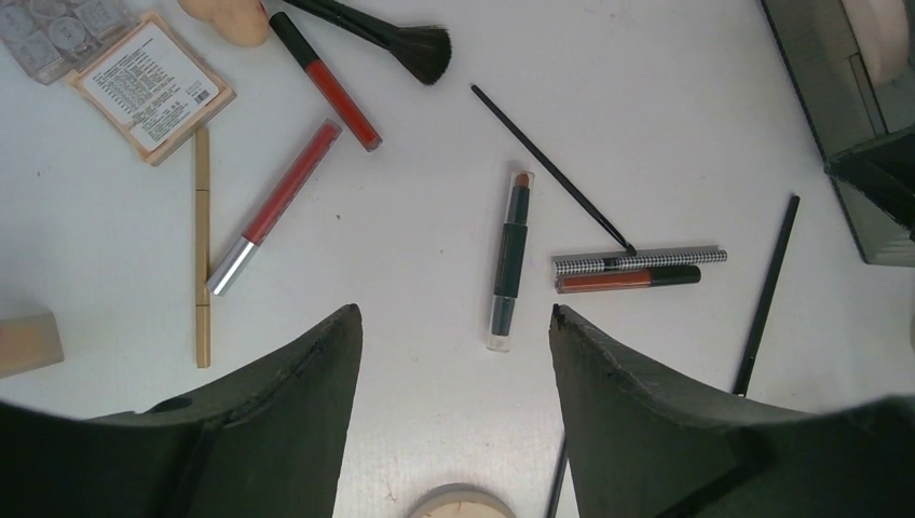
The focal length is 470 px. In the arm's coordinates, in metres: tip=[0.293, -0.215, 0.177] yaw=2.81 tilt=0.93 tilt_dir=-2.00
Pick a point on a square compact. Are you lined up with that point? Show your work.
Square compact: pixel (151, 86)
Where the gripper would land if lowered vertically: (424, 297)
Gap right in the image ≈ -0.170 m
Gap up in the image ≈ 0.131 m
Image right, in the arm's axes = (cos(yaw), sin(yaw)) = (cos(2.81), sin(2.81)) = (-0.946, 0.326)
Image up, in the arm's axes = (-sin(yaw), cos(yaw)) = (-0.326, -0.946)
Move = gap right · image right + gap up · image up = -0.170 · (-0.946, 0.326) + 0.131 · (-0.326, -0.946) = (0.118, -0.179) m
Goal = tip + move = (0.293, -0.215) + (0.118, -0.179) = (0.411, -0.394) m
Distance to move = √(0.118² + (-0.179)²) = 0.214 m
Lined up (within 0.02 m)? 0.214 ≥ 0.02, so no
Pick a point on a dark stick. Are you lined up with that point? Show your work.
Dark stick: pixel (508, 259)
Where the gripper would land if lowered vertically: (424, 297)
Gap right in the image ≈ 0.055 m
Gap up in the image ≈ 0.025 m
Image right, in the arm's axes = (cos(yaw), sin(yaw)) = (cos(2.81), sin(2.81)) = (-0.946, 0.326)
Image up, in the arm's axes = (-sin(yaw), cos(yaw)) = (-0.326, -0.946)
Move = gap right · image right + gap up · image up = 0.055 · (-0.946, 0.326) + 0.025 · (-0.326, -0.946) = (-0.060, -0.006) m
Goal = tip + move = (0.293, -0.215) + (-0.060, -0.006) = (0.233, -0.221) m
Distance to move = √((-0.060)² + (-0.006)²) = 0.060 m
Lined up (within 0.02 m)? 0.060 ≥ 0.02, so no
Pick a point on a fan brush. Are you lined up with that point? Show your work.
Fan brush: pixel (378, 33)
Where the gripper would land if lowered vertically: (424, 297)
Gap right in the image ≈ -0.032 m
Gap up in the image ≈ 0.172 m
Image right, in the arm's axes = (cos(yaw), sin(yaw)) = (cos(2.81), sin(2.81)) = (-0.946, 0.326)
Image up, in the arm's axes = (-sin(yaw), cos(yaw)) = (-0.326, -0.946)
Move = gap right · image right + gap up · image up = -0.032 · (-0.946, 0.326) + 0.172 · (-0.326, -0.946) = (-0.026, -0.173) m
Goal = tip + move = (0.293, -0.215) + (-0.026, -0.173) = (0.267, -0.388) m
Distance to move = √((-0.026)² + (-0.173)²) = 0.175 m
Lined up (within 0.02 m)? 0.175 ≥ 0.02, so no
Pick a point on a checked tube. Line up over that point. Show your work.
Checked tube: pixel (636, 259)
Where the gripper would land if lowered vertically: (424, 297)
Gap right in the image ≈ 0.147 m
Gap up in the image ≈ 0.025 m
Image right, in the arm's axes = (cos(yaw), sin(yaw)) = (cos(2.81), sin(2.81)) = (-0.946, 0.326)
Image up, in the arm's axes = (-sin(yaw), cos(yaw)) = (-0.326, -0.946)
Move = gap right · image right + gap up · image up = 0.147 · (-0.946, 0.326) + 0.025 · (-0.326, -0.946) = (-0.147, 0.024) m
Goal = tip + move = (0.293, -0.215) + (-0.147, 0.024) = (0.146, -0.191) m
Distance to move = √((-0.147)² + 0.024²) = 0.149 m
Lined up before the move (within 0.02 m)? 0.149 ≥ 0.02, so no
